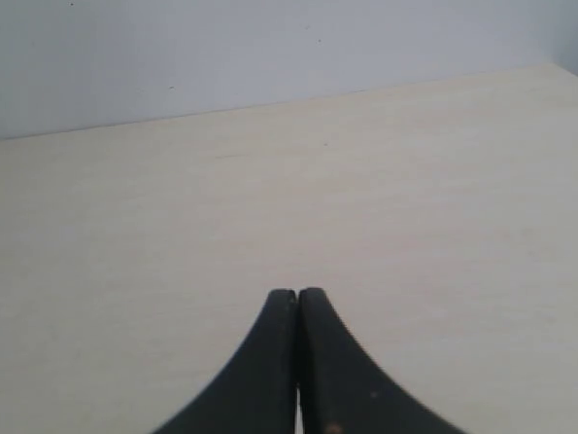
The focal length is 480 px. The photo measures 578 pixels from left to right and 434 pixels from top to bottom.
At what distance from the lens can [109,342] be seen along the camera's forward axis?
0.337 m

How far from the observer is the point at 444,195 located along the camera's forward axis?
438 millimetres

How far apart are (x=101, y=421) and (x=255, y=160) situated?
0.316 meters

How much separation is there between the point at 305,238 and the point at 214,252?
0.078 metres

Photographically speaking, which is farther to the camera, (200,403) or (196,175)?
(196,175)

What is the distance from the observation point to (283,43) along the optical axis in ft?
2.018

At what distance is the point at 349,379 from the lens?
0.259 ft

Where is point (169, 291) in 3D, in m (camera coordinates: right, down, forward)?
(-0.092, 0.057, 0.373)

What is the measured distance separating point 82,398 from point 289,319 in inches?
9.98

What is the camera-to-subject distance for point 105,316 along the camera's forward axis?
1.171 ft

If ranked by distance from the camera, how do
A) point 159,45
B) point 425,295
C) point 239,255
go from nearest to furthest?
point 425,295, point 239,255, point 159,45

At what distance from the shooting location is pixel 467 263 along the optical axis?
0.364 meters

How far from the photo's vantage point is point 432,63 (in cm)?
64.7

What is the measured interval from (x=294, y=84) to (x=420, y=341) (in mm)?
434

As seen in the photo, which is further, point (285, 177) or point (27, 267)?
point (285, 177)

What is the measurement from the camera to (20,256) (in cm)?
43.1

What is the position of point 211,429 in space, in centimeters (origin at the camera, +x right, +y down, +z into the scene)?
(-1.0, 2.8, 6.5)

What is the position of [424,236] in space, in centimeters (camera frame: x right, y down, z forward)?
(11.0, 1.6, 39.3)

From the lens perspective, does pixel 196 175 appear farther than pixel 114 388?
Yes

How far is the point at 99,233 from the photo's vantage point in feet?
1.471

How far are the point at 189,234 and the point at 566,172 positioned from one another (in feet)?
1.150

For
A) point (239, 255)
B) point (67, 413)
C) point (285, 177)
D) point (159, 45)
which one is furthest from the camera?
point (159, 45)

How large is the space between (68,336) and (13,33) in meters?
0.428
